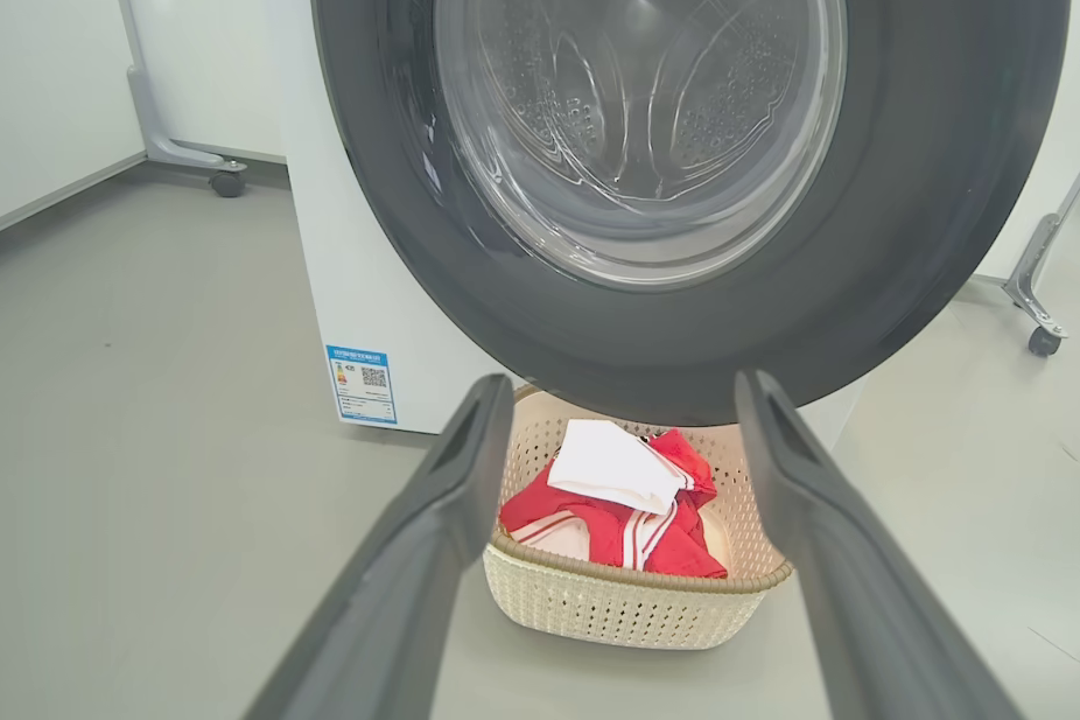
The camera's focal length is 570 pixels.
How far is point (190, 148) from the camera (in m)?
1.053
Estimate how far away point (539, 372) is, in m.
0.456
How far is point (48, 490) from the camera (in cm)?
46.7
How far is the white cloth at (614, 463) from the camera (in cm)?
53.5
